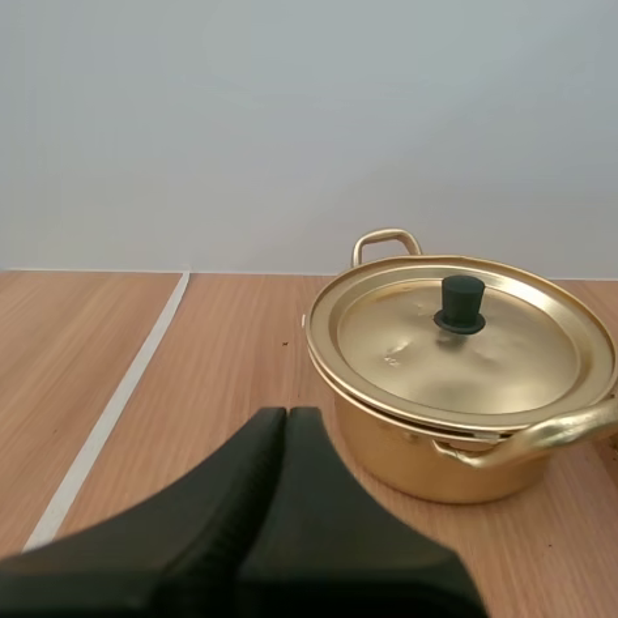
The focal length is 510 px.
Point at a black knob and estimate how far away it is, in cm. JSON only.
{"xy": [460, 306], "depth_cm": 27.3}
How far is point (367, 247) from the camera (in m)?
0.487
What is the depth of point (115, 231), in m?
0.483
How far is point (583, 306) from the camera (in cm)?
30.6
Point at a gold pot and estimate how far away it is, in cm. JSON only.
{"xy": [467, 434], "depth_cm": 21.9}
